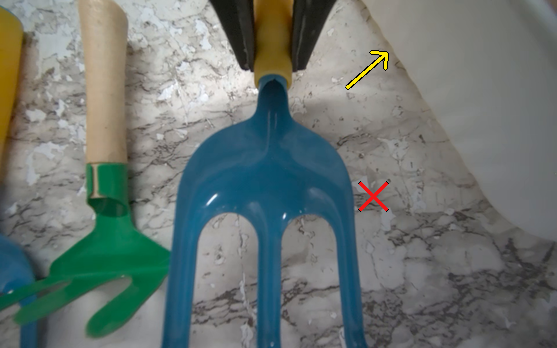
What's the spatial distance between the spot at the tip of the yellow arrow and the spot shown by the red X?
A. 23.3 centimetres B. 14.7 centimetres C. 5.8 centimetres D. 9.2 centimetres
D.
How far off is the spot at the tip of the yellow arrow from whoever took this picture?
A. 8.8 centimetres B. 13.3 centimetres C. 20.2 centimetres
B.
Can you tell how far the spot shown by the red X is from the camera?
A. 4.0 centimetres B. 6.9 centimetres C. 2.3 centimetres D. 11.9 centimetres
D.
